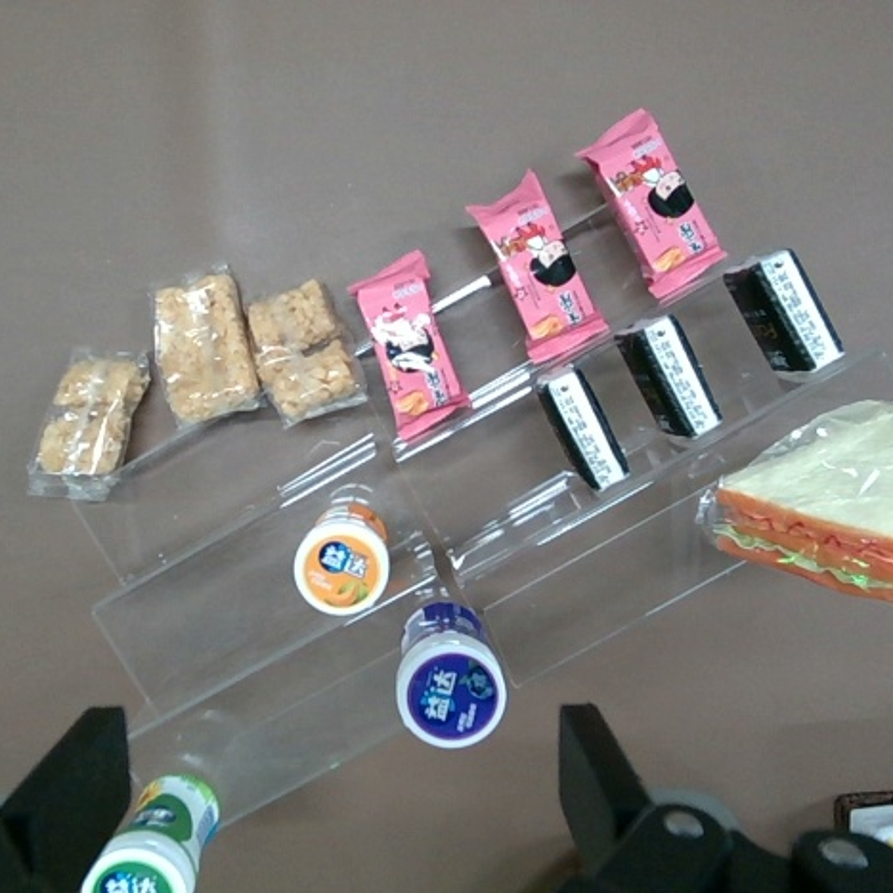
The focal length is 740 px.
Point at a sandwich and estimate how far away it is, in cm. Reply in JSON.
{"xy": [840, 507], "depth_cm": 35.9}
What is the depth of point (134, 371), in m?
0.56
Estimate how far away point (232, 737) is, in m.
0.61
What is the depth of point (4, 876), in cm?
8.5
